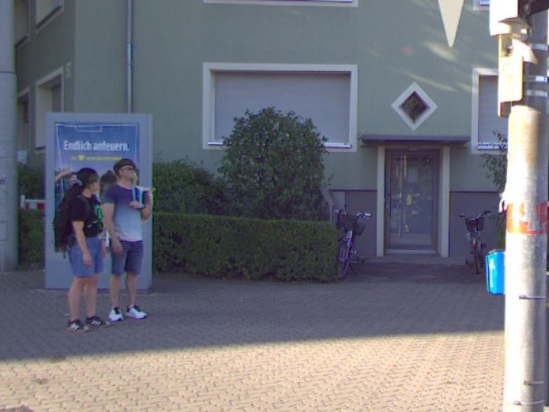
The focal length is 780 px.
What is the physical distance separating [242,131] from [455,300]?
487cm

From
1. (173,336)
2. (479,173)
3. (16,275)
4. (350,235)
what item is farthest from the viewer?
(479,173)

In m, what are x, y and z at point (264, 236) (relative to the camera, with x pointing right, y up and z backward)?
(-0.13, -0.46, -12.75)

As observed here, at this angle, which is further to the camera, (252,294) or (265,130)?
(265,130)

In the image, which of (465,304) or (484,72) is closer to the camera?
(465,304)

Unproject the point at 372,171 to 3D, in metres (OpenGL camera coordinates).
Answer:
(2.04, 0.67, -16.10)

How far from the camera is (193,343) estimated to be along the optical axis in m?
7.70

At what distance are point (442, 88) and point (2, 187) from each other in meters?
8.38

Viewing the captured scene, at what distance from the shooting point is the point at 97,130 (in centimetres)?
1115

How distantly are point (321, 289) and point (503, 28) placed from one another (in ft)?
27.7

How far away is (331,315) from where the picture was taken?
930cm

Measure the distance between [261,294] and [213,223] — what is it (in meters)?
2.23

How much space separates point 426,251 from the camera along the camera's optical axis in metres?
16.7

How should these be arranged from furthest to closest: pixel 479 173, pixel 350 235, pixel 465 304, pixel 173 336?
pixel 479 173 → pixel 350 235 → pixel 465 304 → pixel 173 336

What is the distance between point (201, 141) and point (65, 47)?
3.62 metres

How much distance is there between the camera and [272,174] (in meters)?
13.3

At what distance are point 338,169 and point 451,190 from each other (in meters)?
2.37

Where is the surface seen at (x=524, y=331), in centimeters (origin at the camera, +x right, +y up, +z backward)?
(277, -134, -837)

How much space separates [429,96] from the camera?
15.9 meters

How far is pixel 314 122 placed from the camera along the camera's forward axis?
16.6m

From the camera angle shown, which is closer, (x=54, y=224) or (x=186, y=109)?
(x=54, y=224)

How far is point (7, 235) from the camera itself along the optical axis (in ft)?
43.7

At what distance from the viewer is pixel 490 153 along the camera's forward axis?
13.8 metres
